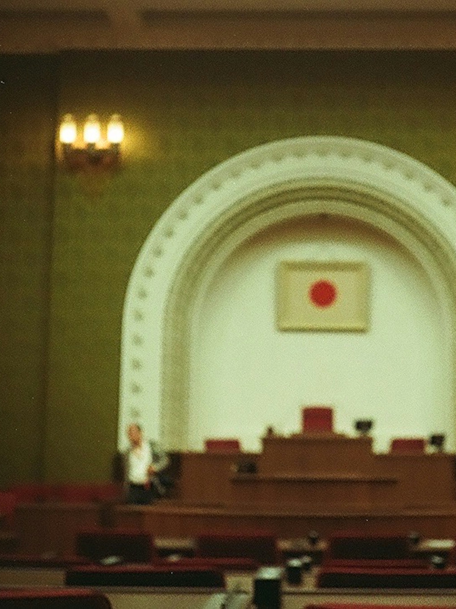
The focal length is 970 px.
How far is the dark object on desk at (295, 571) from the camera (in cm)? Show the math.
Endpoints: (294, 557), (294, 585)
Physical size ≈ 13.4 cm
Apparent size = 585 − 557 = 28 px
Depth = focal length × physical size ÷ apparent size = 970 × 13.4 ÷ 28 = 464.2 cm
